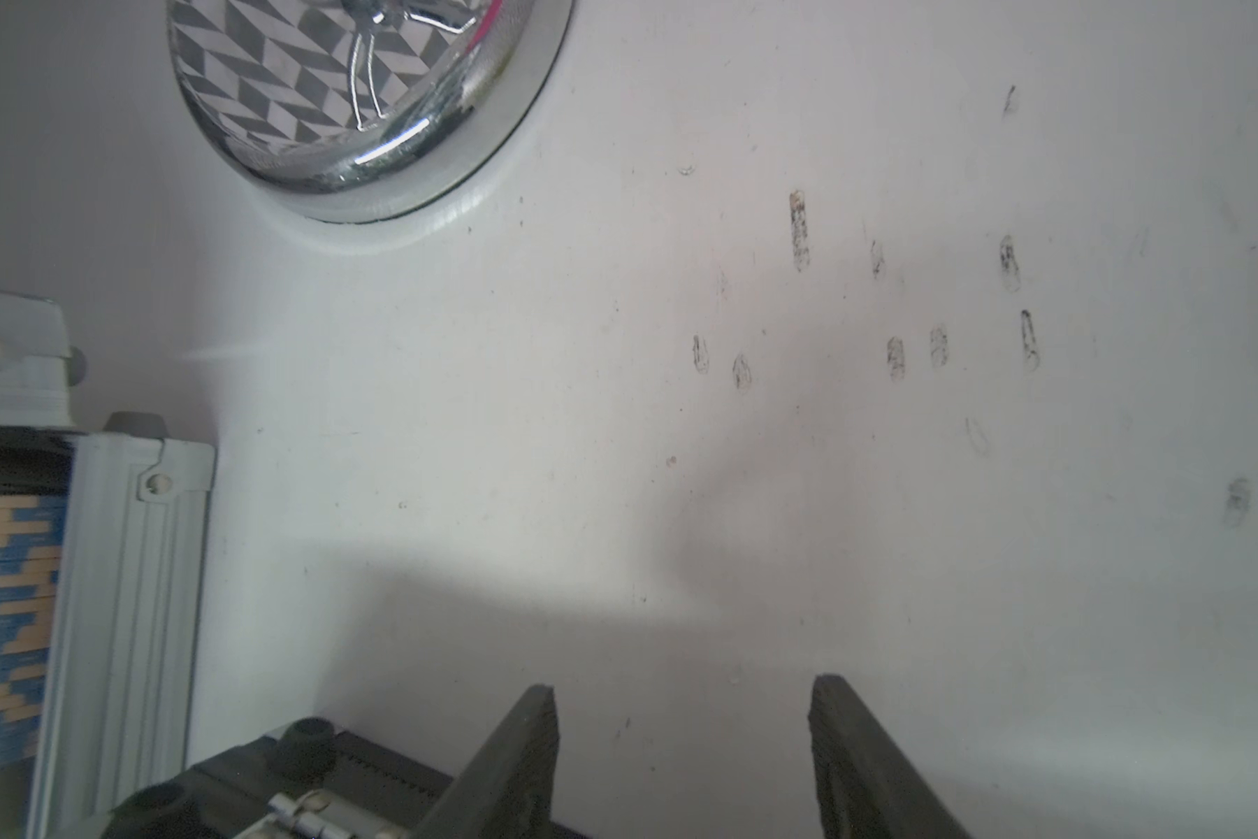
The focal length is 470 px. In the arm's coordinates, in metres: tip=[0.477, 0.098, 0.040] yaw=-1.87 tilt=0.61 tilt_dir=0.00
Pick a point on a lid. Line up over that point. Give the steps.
Lid: pixel (357, 65)
Where the gripper would land: (673, 650)
Offset right in the image ≈ -0.111 m
Offset up in the image ≈ 0.176 m
Image right, in the arm's axes = (cos(yaw), sin(yaw)) = (cos(-1.87), sin(-1.87)) = (-0.295, -0.956)
Image up, in the arm's axes = (-sin(yaw), cos(yaw)) = (0.956, -0.295)
Move = offset right * image right + offset up * image up = -0.111 * (-0.295, -0.956) + 0.176 * (0.956, -0.295) = (0.201, 0.054) m
Target = tip + move = (0.477, 0.098) + (0.201, 0.054) = (0.678, 0.152) m
Distance to move = sqrt(0.201^2 + 0.054^2) = 0.208 m
Lined up before moving (within 0.02 m)? 0.208 >= 0.02, so no
